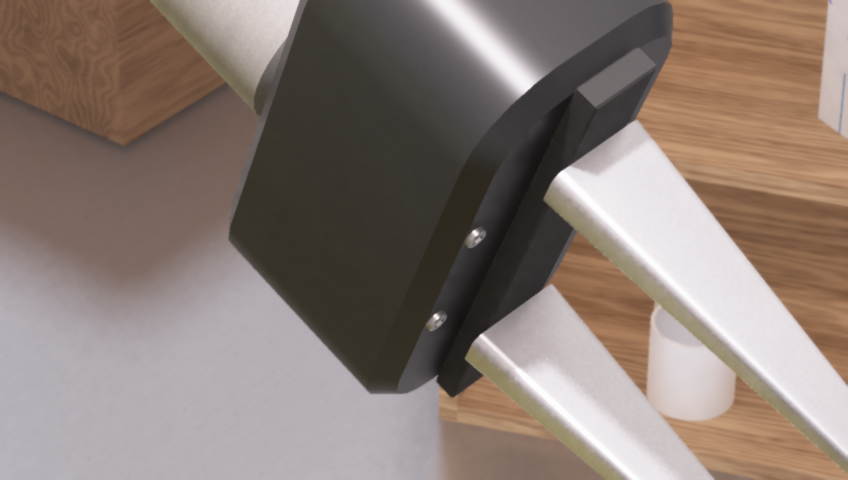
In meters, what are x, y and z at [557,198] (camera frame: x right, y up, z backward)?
(0.026, 0.008, -0.612)

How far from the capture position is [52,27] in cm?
294.7

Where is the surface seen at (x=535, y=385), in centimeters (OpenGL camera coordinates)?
(2.4, -3.1, -66.0)

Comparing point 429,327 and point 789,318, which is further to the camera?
point 429,327

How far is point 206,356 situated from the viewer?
268.8cm

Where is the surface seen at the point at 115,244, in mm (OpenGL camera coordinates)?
(-283, -4, -2830)

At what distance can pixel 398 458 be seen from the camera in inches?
101.21

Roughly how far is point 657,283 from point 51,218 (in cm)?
229.2

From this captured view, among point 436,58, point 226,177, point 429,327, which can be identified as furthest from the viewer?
point 226,177

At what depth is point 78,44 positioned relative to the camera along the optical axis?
2.934 meters

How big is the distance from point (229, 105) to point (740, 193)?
2.055 feet

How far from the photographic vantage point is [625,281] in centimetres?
270.0

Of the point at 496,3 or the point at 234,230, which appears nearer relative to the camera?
the point at 496,3

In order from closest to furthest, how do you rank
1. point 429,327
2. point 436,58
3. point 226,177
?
point 436,58
point 429,327
point 226,177

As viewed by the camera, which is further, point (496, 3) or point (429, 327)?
point (429, 327)

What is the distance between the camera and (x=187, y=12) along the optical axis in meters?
0.655

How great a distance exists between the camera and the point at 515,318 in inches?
26.30

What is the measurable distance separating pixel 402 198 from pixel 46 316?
7.027ft

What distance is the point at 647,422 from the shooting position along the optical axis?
2.172 feet

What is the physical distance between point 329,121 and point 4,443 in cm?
199.6

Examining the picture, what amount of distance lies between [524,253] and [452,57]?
60mm

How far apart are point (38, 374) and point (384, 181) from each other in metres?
2.072

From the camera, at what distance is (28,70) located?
9.845 feet
